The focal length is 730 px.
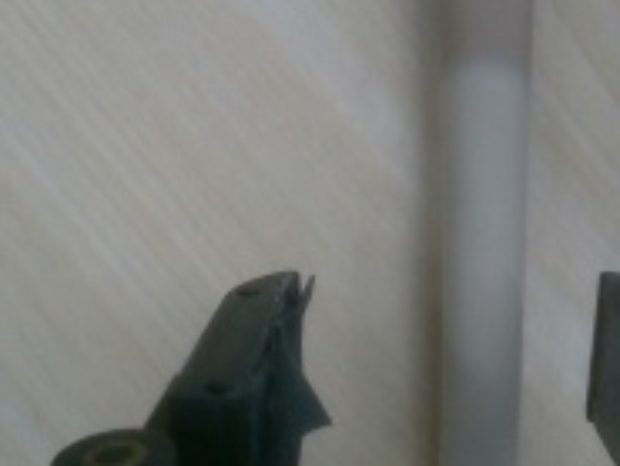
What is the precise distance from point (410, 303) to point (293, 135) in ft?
0.132

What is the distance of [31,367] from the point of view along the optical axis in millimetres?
137

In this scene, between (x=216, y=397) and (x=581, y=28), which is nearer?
(x=216, y=397)

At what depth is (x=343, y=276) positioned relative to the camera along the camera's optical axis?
0.141 meters

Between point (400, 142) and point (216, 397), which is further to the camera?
point (400, 142)

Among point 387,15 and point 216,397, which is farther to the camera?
point 387,15

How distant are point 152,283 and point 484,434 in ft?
0.224

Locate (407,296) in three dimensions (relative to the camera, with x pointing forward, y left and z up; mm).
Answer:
(141, -19, -12)

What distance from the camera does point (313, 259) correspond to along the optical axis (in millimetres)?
142

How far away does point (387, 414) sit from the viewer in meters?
0.136

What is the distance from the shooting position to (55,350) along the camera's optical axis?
13.8 cm

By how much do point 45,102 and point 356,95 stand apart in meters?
0.060

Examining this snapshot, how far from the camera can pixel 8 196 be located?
5.64 inches

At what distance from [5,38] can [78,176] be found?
3.1 centimetres

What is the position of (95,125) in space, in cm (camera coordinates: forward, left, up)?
(14.6, 4.1, 2.0)

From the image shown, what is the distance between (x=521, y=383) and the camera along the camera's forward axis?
0.441ft

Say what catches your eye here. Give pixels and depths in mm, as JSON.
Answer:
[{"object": "blurred shaft", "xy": [484, 380], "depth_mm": 133}]

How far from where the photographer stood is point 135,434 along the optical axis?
2.76 inches
